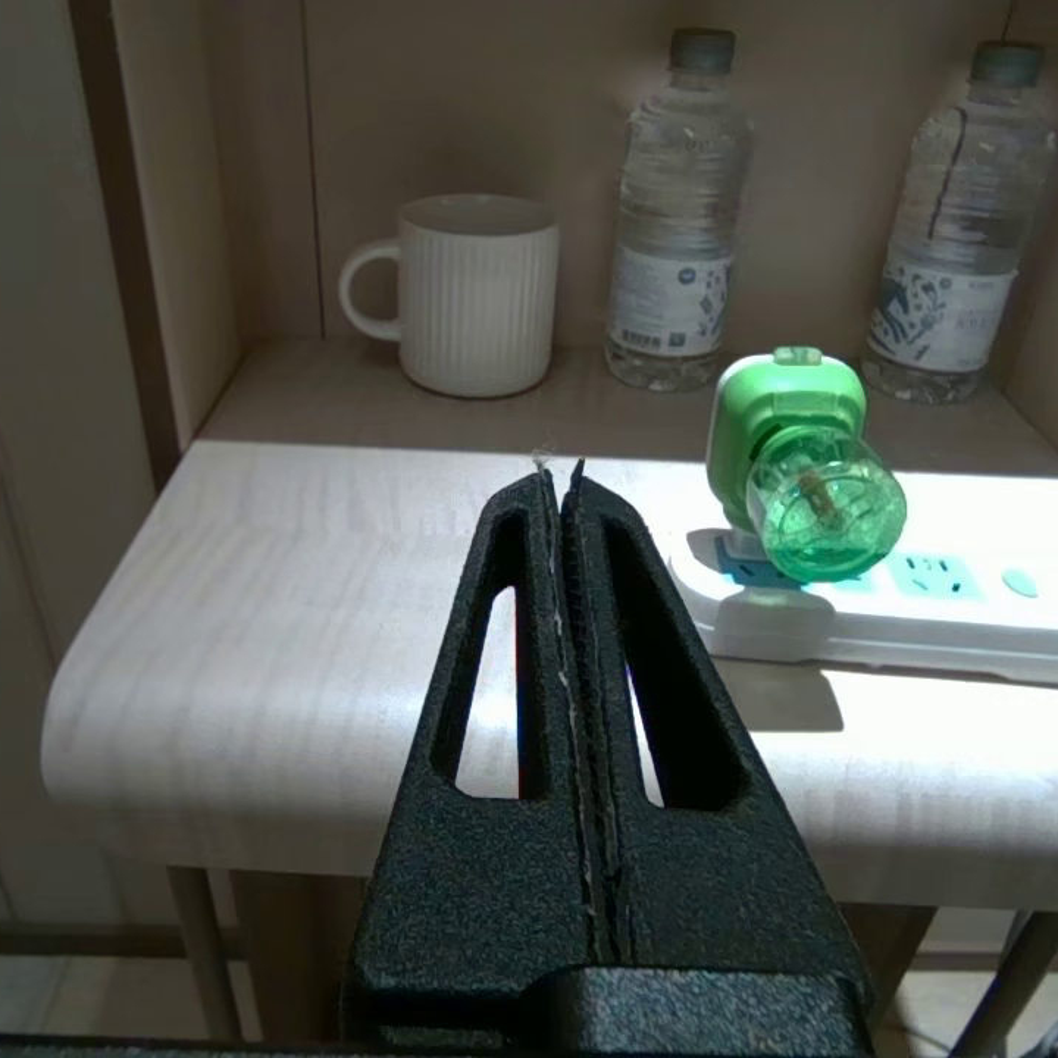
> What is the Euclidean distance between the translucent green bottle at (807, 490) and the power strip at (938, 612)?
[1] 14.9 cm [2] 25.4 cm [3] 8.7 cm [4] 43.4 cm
[3] 8.7 cm
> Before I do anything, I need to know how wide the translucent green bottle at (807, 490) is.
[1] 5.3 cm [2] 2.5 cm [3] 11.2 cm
[1] 5.3 cm
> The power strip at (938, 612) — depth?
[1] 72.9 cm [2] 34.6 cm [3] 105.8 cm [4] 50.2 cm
[2] 34.6 cm
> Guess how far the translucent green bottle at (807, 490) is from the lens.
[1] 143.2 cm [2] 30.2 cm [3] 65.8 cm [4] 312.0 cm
[2] 30.2 cm
